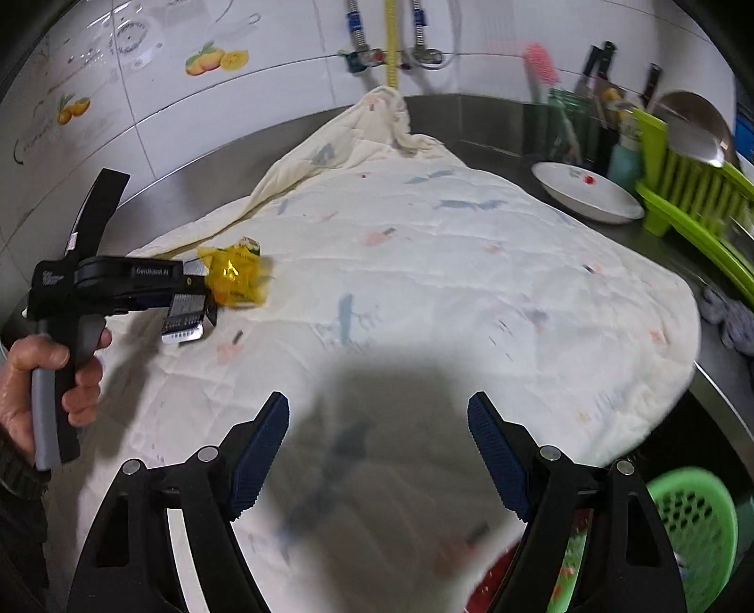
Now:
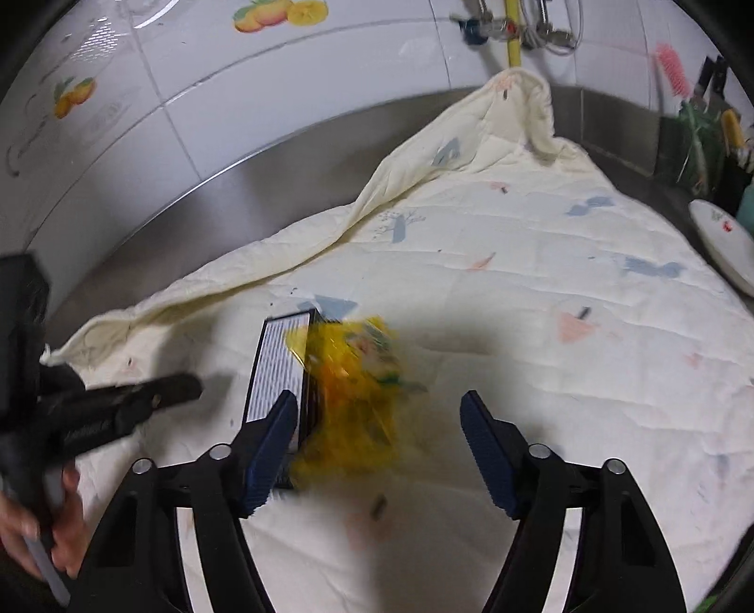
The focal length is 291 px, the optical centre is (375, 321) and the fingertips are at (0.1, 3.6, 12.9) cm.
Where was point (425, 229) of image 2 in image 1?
[299, 204]
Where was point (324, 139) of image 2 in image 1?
[239, 151]
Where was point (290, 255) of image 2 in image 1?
[211, 227]
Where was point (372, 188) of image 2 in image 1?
[265, 182]
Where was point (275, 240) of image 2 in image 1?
[202, 220]
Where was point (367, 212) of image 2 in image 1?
[263, 198]
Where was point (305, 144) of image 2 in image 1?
[227, 155]
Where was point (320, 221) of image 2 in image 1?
[233, 206]
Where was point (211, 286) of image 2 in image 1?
[158, 249]
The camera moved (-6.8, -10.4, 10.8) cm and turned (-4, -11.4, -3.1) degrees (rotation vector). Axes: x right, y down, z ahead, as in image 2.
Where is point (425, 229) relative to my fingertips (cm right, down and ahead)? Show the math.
In image 1: (299, 204)
Lens distortion: too large to triangulate
Depth ≈ 26.5 cm
Right of the camera ≈ 4.7 cm
Down from the camera ≈ -8.8 cm
From the fingertips = (right, down, depth) − fingertips = (4.7, -8.8, 26.5) − (0.1, 3.6, 12.9) = (4.6, -12.4, 13.6) cm
If I closed now, would that point be between the fingertips? no
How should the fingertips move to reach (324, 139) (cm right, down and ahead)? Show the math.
In image 1: (239, 151)
Lens distortion: too large to triangulate
Depth ≈ 26.1 cm
Right of the camera ≈ -5.4 cm
Down from the camera ≈ -19.3 cm
From the fingertips = (right, down, depth) − fingertips = (-5.4, -19.3, 26.1) − (0.1, 3.6, 12.9) = (-5.5, -22.9, 13.2) cm
If I closed now, would that point be between the fingertips? no
